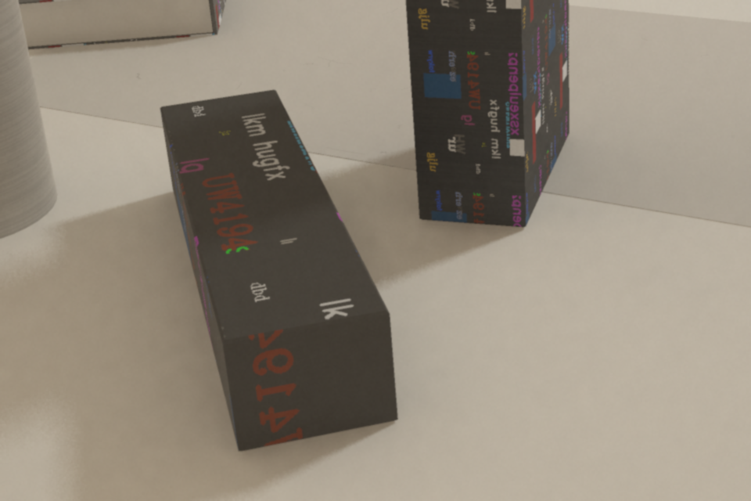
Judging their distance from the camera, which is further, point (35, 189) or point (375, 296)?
point (35, 189)

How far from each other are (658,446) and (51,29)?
1.501 feet

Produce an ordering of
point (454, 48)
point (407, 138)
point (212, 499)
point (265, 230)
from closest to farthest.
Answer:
point (212, 499)
point (265, 230)
point (454, 48)
point (407, 138)

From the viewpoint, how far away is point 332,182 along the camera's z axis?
52.1 cm

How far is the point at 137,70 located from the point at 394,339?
0.301 meters

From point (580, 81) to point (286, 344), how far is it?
29.1 cm

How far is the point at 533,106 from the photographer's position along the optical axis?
18.40 inches

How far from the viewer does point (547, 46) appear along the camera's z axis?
1.592 ft

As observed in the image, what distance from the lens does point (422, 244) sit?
1.536 ft

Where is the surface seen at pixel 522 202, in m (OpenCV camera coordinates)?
(0.052, -0.017, 0.468)

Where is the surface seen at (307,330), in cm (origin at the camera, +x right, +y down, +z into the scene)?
(-1.8, 2.1, 35.2)

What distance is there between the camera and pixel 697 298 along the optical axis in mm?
421

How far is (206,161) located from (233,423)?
123mm

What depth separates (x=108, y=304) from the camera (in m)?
0.446

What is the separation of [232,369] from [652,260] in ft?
0.539

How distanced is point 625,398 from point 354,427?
7.8cm

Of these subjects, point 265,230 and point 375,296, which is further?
point 265,230

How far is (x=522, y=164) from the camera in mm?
461

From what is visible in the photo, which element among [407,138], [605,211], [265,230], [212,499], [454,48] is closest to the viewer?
[212,499]

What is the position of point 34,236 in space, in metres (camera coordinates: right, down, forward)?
(-0.129, -0.005, 0.497)

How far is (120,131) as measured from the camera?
1.923 ft

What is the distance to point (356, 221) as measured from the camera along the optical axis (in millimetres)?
488

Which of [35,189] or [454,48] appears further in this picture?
[35,189]
